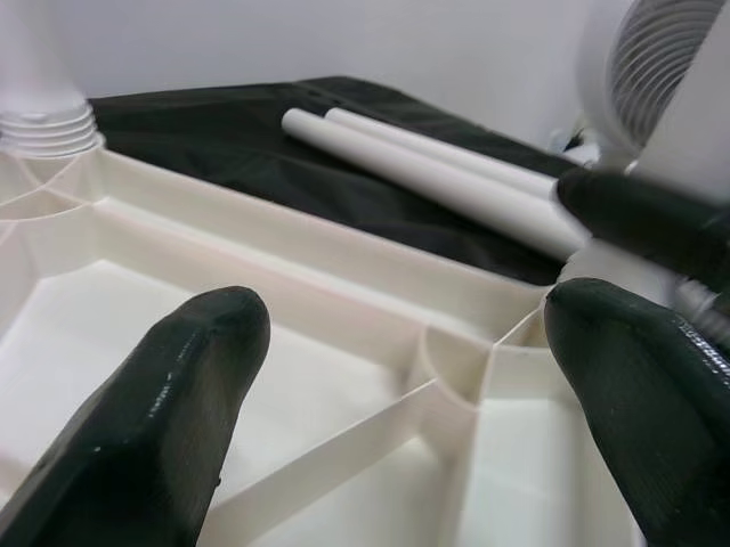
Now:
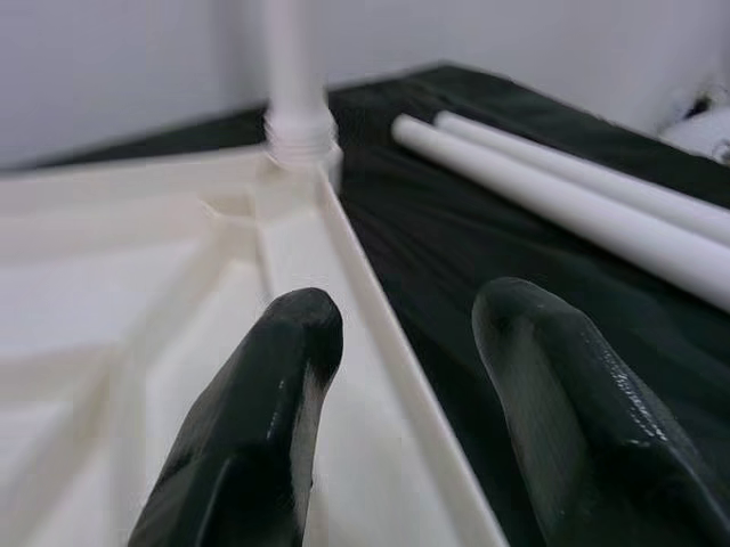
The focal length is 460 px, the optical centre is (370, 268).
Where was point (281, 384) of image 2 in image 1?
on the gripper
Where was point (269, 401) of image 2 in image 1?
on the gripper
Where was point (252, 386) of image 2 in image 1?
on the gripper
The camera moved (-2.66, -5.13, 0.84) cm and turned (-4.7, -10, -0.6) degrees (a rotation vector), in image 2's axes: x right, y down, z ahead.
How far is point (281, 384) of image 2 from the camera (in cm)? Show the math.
Same point in image 1: it moves with the camera, so can't triangulate
Depth by eye ≈ 6.4 cm
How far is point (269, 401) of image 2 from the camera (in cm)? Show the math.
Same point in image 1: it moves with the camera, so can't triangulate
Depth by eye ≈ 6.1 cm
